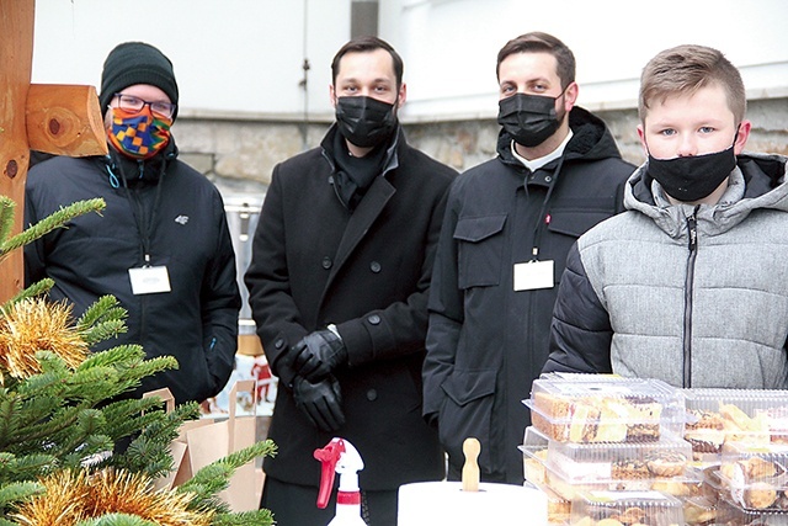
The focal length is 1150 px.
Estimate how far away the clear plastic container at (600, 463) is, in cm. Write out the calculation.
Endpoints: (523, 465), (700, 475)
Actual size ≈ 30.7 cm
Size in pixels = sqrt((700 - 523)^2 + (475 - 465)^2) = 177 px
Depth = focal length * actual size / size in pixels = 1150 * 30.7 / 177 = 199.5 cm
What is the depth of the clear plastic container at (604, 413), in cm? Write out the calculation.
Endpoints: (526, 406), (685, 406)
Actual size ≈ 28.1 cm
Size in pixels = 685 - 526 = 159 px
Depth = focal length * actual size / size in pixels = 1150 * 28.1 / 159 = 203.2 cm
